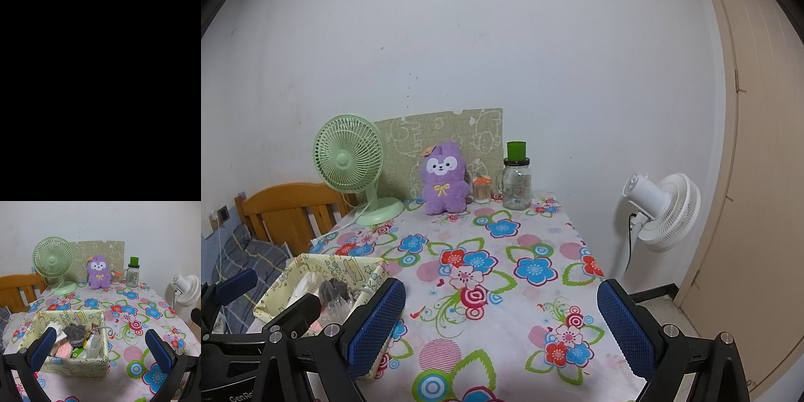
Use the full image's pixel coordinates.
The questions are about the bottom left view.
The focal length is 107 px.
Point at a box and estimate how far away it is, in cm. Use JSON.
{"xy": [81, 368], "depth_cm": 17.3}
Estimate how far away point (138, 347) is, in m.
0.282
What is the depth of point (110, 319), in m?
0.398
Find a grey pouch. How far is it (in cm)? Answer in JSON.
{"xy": [75, 332], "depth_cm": 23.3}
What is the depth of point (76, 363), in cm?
16.1
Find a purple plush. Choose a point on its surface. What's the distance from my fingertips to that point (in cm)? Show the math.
Where the fingertips would meet: pixel (99, 325), depth ≈ 13.1 cm
Purple plush: pixel (98, 272), depth ≈ 61.3 cm
Forward = object depth - fingertip depth = 61.3 - 13.1 = 48.2 cm
Right of the fingertips ≈ -0.7 cm
Down from the fingertips ≈ -18.0 cm
Distance = √(forward² + right² + down²) = √(48.2² + (-0.7)² + (-18.0)²) = 51.5 cm
